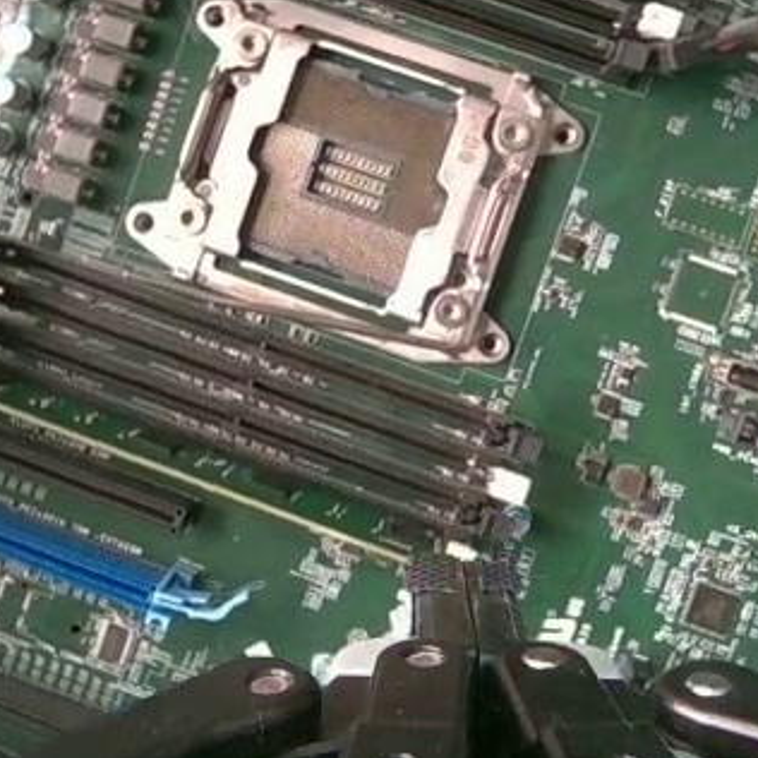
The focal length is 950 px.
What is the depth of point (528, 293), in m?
0.240
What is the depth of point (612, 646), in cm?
23.9
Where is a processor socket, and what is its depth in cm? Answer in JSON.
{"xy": [361, 159], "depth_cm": 24.0}
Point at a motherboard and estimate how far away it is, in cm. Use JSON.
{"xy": [265, 255], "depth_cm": 24.2}
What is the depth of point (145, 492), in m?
0.238
